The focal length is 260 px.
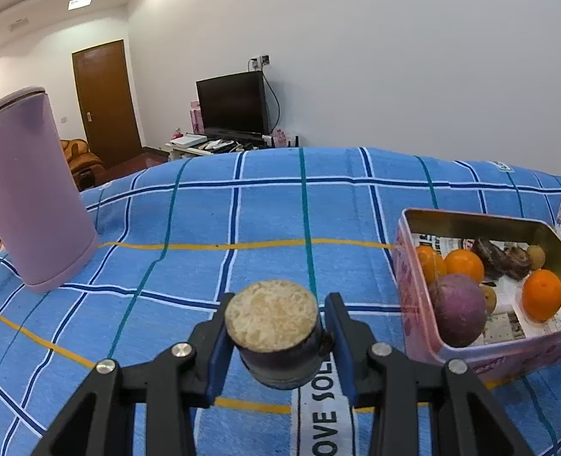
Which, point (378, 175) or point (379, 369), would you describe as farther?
point (378, 175)

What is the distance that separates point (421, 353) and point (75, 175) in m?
3.431

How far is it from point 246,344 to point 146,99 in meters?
4.072

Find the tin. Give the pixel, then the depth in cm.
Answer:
(426, 335), 12.2 cm

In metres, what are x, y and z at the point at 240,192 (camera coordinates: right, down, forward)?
(-0.047, -0.041, 0.299)

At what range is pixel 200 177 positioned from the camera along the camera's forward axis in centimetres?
31.3

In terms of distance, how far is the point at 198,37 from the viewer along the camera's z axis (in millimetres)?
1834

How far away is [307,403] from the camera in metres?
0.129

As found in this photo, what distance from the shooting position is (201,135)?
2153 millimetres

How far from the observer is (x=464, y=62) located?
75.9cm

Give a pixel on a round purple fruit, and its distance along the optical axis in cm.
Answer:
(458, 309), 12.2 cm

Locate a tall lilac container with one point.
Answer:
(28, 198)

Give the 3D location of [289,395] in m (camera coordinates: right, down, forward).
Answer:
(0.005, 0.101, 0.135)

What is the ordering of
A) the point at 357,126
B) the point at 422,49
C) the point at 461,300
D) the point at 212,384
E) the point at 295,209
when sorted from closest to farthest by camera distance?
the point at 212,384, the point at 461,300, the point at 295,209, the point at 422,49, the point at 357,126

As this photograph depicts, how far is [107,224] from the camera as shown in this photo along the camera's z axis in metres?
0.318

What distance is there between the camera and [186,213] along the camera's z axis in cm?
29.2

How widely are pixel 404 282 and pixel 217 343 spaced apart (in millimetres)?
157

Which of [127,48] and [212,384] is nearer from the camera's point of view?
[212,384]

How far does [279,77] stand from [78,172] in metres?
2.573

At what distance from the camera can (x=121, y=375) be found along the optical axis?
2.45 inches
